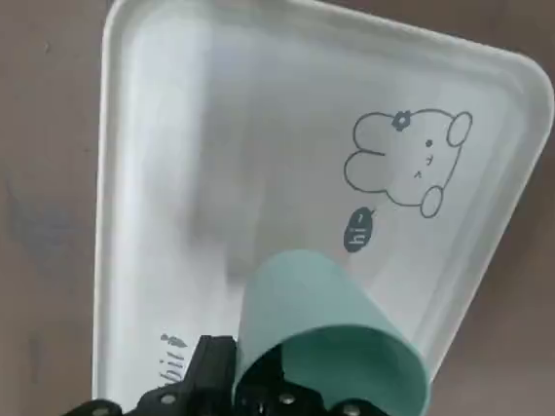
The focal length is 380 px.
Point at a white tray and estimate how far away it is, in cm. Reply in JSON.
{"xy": [263, 121], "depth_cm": 18.6}
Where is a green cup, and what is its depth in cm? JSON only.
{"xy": [343, 351], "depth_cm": 18.4}
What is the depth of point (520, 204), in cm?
22.0
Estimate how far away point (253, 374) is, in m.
0.119
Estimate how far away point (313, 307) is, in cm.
13.4
